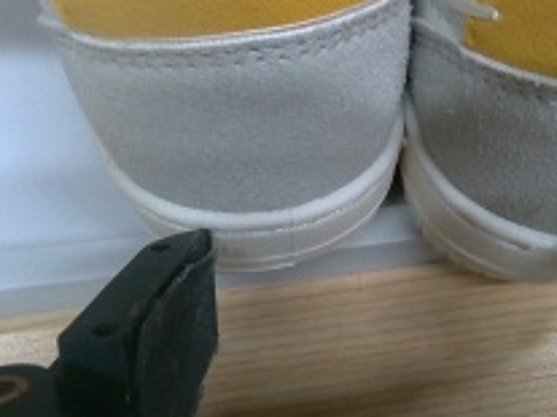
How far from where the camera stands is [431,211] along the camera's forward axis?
97mm

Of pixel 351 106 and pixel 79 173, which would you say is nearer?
pixel 351 106

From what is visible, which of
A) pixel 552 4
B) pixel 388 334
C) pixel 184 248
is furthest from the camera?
pixel 388 334

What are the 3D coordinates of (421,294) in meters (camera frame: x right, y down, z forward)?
(0.032, 0.020, 0.129)

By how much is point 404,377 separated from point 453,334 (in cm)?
1.5

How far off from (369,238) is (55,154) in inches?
2.89

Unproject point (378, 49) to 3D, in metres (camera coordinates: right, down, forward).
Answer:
(0.013, -0.020, 0.075)

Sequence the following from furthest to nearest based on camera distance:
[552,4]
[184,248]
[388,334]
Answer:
[388,334] → [184,248] → [552,4]

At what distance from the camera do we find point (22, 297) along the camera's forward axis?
124 mm

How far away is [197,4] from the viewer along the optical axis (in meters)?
0.065

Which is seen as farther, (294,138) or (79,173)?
(79,173)

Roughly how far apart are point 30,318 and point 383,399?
7.7 cm

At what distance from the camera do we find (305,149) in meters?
0.081

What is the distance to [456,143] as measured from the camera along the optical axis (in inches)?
3.37

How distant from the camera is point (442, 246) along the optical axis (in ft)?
0.333

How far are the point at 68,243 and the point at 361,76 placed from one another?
0.256ft

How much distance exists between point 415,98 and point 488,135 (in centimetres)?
1.3

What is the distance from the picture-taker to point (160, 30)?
0.067 m

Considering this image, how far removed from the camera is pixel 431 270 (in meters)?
0.132

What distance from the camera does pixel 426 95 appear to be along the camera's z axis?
8.5 centimetres

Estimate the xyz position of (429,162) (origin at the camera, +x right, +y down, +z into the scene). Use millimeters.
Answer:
(24, -7, 92)

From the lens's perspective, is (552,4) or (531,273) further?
(531,273)
